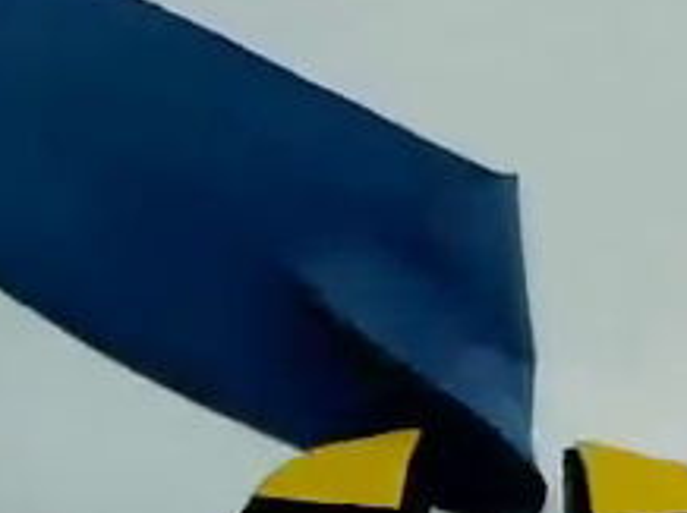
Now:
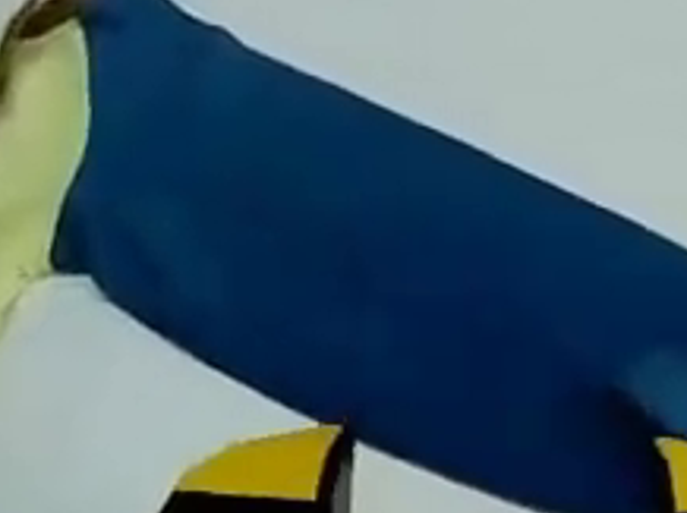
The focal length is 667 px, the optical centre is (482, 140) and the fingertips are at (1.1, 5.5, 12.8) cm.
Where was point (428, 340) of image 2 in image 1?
[142, 230]
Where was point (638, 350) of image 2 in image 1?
[340, 246]
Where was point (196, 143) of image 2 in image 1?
out of view
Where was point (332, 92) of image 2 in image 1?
out of view
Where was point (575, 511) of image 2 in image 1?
[249, 415]
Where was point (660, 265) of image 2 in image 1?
[389, 158]
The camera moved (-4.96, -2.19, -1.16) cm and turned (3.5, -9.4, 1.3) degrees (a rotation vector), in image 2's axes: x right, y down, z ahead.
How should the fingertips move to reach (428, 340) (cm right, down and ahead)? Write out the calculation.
In image 1: (142, 230)
Lens distortion: too large to triangulate
Depth ≈ 19.0 cm
Right of the camera ≈ -1.6 cm
Down from the camera ≈ 5.9 cm
Offset = (right, down, depth) - fingertips = (-1.6, 5.9, 19.0) - (1.1, 5.5, 12.8) = (-2.7, 0.4, 6.2) cm
Is that point where the fingertips would close? no
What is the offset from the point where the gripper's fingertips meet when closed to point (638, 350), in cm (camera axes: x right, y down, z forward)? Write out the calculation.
In image 1: (340, 246)
Lens distortion: large, but it has little effect on this depth
Without the rotation = (340, 246) rotated by (-3.5, 9.4, -1.3) degrees = (453, 288)
Parallax in x = 453 - 638 = -185 px
Pixels from centre = 453 - 482 = -29 px
Depth = (focal length · move right - pixels from centre · move ahead) / parallax = (667 · (-4.96) - (-29) · (-1.16)) / (-185) = (-3308.32 - 33.64) / (-185) = -3341.96 / (-185) = 18.1 cm
Right of the camera ≈ 4.4 cm
Down from the camera ≈ 6.1 cm
Offset = (right, down, depth) - fingertips = (4.4, 6.1, 18.1) - (1.1, 5.5, 12.8) = (3.3, 0.6, 5.3) cm
Is that point where the fingertips would close? no
